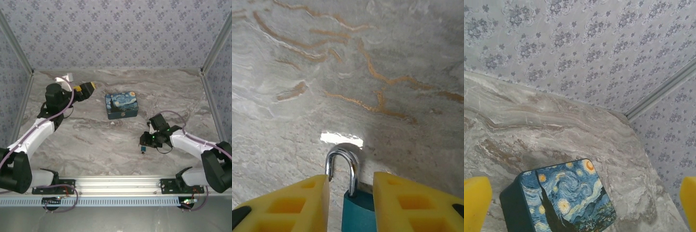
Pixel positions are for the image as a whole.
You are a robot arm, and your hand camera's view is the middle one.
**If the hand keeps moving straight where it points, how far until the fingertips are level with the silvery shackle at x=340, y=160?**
approx. 0.020 metres

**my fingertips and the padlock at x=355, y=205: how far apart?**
approx. 0.019 metres

